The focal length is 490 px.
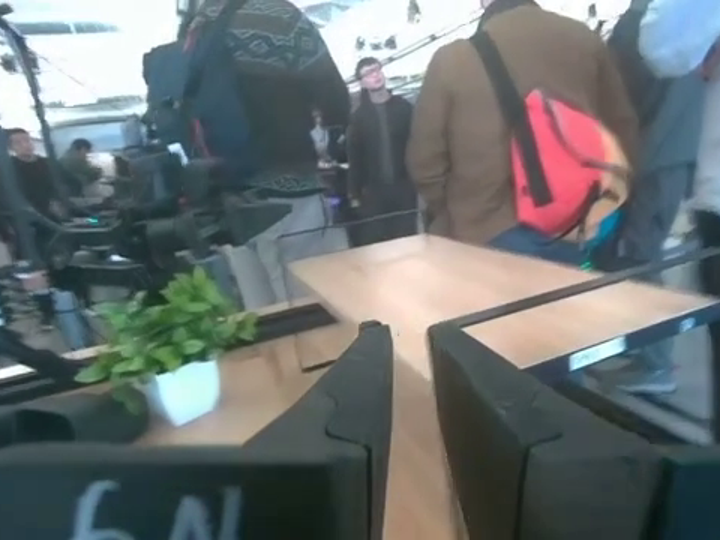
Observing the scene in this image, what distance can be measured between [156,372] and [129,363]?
0.092 ft

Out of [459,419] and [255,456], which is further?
[459,419]

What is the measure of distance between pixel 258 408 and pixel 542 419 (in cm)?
49.7

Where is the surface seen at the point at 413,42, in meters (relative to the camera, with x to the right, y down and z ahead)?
(0.376, -1.596, 3.380)

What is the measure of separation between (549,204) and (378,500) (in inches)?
40.04

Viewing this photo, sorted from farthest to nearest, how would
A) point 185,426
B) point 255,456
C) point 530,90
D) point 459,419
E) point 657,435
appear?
point 530,90 > point 185,426 > point 657,435 > point 459,419 > point 255,456

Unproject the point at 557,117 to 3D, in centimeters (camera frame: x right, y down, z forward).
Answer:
(39.9, -30.8, 96.5)

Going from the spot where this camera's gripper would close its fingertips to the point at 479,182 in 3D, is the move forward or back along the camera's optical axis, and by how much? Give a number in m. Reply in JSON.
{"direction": "forward", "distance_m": 0.857}

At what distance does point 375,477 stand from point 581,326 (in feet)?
0.877

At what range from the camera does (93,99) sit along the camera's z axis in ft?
10.207

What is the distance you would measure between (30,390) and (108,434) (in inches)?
7.39

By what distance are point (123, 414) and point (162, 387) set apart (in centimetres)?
4.6

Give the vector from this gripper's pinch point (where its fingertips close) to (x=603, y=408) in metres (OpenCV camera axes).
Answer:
(0.205, 0.106, 0.317)

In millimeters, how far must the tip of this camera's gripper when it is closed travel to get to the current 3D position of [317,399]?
44

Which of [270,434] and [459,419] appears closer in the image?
[270,434]

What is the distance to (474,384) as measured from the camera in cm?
7.5

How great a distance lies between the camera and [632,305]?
12.29 inches

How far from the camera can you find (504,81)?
939 mm

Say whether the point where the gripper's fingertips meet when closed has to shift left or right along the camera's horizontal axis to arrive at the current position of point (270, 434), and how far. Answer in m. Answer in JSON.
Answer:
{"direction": "left", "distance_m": 0.025}

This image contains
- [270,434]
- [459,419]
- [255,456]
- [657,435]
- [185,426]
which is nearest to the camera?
[255,456]

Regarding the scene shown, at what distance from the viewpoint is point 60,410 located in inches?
16.14

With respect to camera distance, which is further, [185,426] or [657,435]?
[185,426]

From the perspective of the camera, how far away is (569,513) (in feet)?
0.157

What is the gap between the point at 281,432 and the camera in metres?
0.061

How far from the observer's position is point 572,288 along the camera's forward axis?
35.9cm

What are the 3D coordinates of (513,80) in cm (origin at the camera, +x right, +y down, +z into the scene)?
(30.4, -37.4, 94.3)

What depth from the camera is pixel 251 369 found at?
62.0 cm
